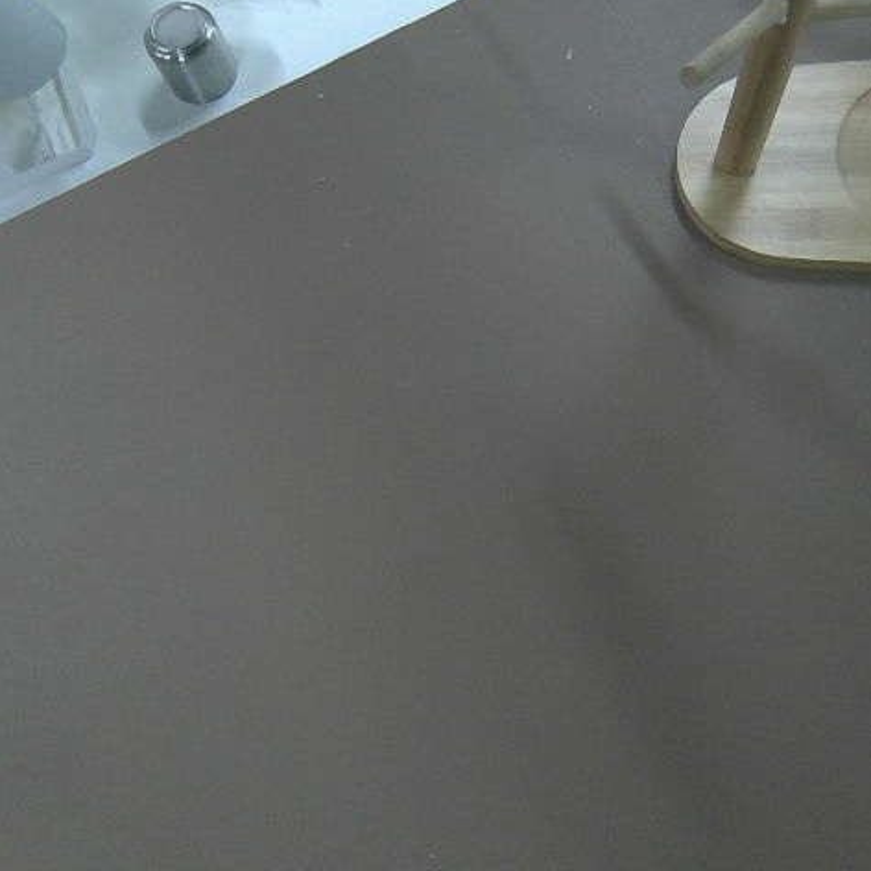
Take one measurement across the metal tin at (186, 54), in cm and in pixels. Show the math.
Physical size ~ 5.6 cm
Edge pixels: (158, 69), (224, 36)
Apparent size = sqrt((224 - 158)**2 + (69 - 36)**2) = 74 px
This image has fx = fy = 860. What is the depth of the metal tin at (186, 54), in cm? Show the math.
Depth = focal length * physical size / apparent size = 860 * 5.6 / 74 = 65.1 cm
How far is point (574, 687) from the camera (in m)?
0.429
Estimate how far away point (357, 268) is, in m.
0.512
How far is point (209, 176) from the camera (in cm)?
54.2
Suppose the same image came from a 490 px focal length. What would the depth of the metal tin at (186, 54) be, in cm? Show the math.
Depth = focal length * physical size / apparent size = 490 * 5.6 / 74 = 37.1 cm
